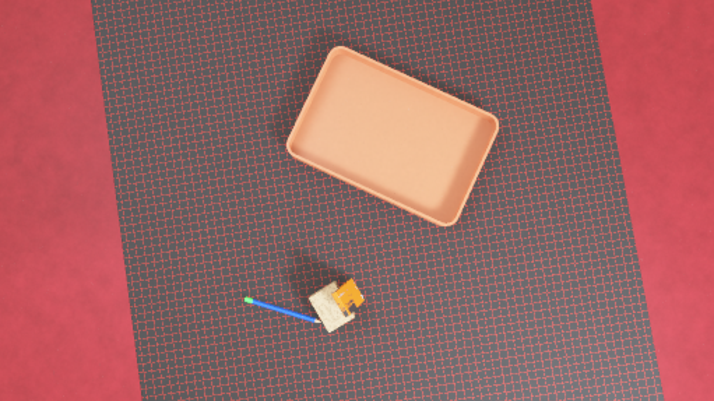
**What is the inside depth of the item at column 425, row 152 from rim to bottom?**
2.3cm

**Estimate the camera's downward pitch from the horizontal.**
86°

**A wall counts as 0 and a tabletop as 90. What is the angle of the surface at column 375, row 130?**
90°

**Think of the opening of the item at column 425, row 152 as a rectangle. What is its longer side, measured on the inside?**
29.8cm

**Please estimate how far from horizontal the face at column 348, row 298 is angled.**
65°

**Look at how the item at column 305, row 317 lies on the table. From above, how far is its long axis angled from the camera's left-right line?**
17°

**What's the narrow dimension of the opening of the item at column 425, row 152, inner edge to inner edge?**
19.3cm

